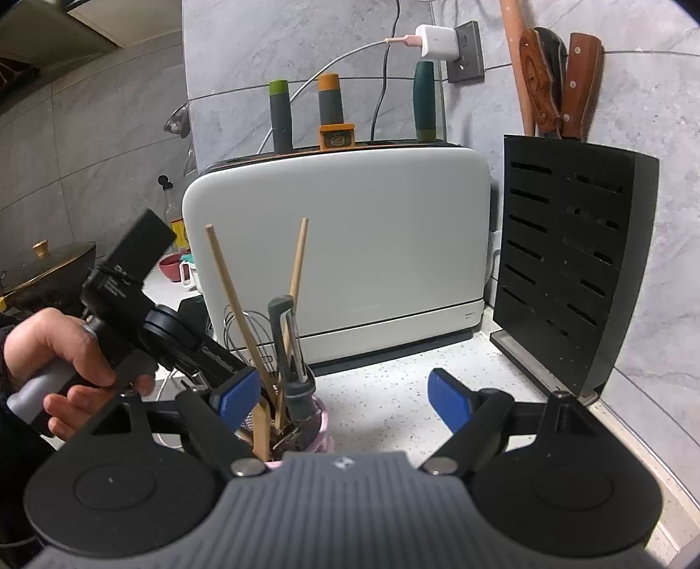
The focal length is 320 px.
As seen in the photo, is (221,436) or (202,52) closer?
(221,436)

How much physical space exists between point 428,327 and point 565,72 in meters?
0.37

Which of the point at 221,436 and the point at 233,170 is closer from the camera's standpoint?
the point at 221,436

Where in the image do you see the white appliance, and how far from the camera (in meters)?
(341, 245), 0.367 meters

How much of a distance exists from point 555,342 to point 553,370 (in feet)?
0.10

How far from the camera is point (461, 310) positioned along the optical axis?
1.475 feet

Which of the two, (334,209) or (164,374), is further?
(164,374)

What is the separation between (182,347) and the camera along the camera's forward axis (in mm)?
190

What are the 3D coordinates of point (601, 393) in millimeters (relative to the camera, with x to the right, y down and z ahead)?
(278, 109, 260)

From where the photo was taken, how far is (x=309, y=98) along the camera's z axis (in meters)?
0.42

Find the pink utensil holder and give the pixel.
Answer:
(317, 431)

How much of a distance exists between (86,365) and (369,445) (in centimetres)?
27.8

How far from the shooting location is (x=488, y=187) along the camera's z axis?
0.38 metres

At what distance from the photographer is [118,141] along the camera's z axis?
74.1 cm

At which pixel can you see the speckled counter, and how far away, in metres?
[394,394], 0.388 metres

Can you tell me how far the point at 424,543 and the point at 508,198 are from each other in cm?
34.4

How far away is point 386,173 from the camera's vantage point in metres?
0.34

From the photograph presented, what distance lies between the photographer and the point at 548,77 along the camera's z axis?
20.7 centimetres

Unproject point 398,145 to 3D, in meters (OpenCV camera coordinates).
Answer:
(0.063, -0.172, 0.353)

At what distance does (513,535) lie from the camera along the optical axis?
0.115 ft
